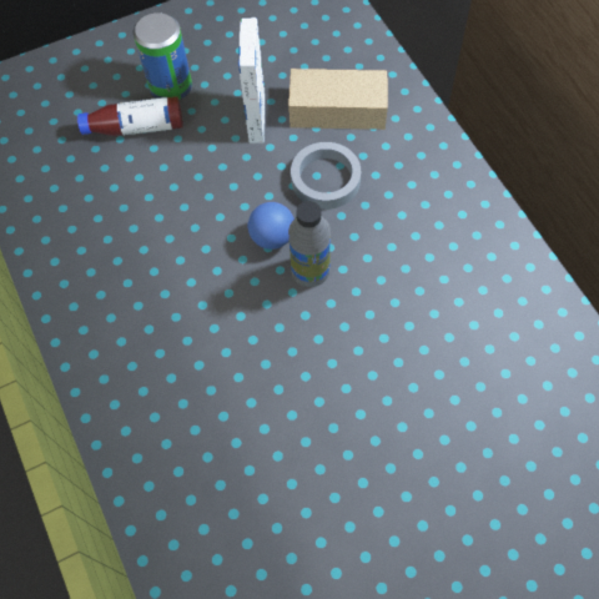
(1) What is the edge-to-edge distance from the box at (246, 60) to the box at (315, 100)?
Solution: 3.9 cm
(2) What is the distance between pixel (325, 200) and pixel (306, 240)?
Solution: 15.2 cm
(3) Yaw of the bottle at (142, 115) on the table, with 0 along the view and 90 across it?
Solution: 85°
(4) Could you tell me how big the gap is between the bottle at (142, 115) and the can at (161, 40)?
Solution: 1.4 cm
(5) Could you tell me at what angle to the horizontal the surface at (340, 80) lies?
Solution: 0°
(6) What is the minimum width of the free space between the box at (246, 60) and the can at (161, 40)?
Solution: 9.4 cm
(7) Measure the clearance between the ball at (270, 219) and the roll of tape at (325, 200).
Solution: 4.0 cm
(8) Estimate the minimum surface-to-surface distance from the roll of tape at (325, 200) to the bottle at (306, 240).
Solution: 7.3 cm
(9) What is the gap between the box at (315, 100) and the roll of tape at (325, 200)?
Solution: 4.3 cm
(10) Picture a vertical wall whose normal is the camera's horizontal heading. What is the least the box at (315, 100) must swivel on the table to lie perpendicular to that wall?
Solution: 85°
